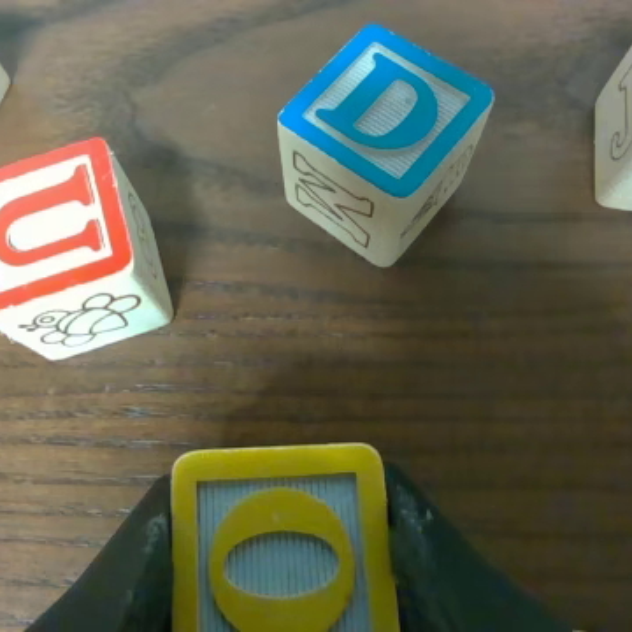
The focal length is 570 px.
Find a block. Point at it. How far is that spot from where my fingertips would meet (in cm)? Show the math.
Where the fingertips would meet: pixel (263, 522), depth ≈ 9.5 cm
Block: pixel (381, 125), depth ≈ 10.4 cm
Ahead = object depth − fingertip depth = 10.4 − 9.5 = 0.9 cm
Right of the fingertips ≈ 2.2 cm
Down from the fingertips ≈ -6.9 cm
Total distance = √(ahead² + right² + down²) = √(0.9² + 2.2² + (-6.9)²) = 7.3 cm
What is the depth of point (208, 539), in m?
0.080
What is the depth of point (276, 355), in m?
0.122
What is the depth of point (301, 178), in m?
0.118
